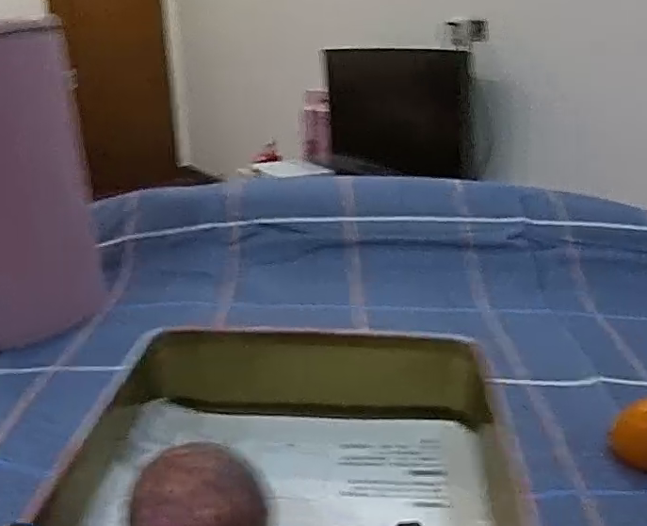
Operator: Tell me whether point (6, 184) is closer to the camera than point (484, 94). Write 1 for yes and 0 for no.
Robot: 1
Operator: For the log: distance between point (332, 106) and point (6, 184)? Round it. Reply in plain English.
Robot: 7 feet or so.
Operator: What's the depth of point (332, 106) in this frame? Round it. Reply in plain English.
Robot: I'd estimate 7 feet.
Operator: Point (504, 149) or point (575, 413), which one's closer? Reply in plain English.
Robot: Point (575, 413) is closer to the camera.
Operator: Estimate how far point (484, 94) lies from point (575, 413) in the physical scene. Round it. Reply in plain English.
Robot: Approximately 5 feet.
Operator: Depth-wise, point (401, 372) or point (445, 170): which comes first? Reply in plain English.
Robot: Closer: point (401, 372)
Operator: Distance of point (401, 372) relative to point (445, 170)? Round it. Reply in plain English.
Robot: Roughly 5 feet in a straight line.
